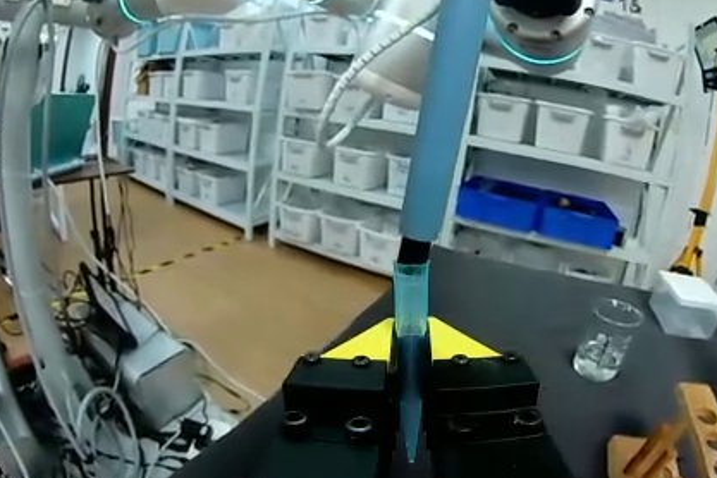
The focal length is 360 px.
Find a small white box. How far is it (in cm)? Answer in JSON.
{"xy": [358, 167], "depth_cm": 208.3}
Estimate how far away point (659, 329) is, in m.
0.45
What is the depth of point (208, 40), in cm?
273.2
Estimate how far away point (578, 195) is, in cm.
218.5
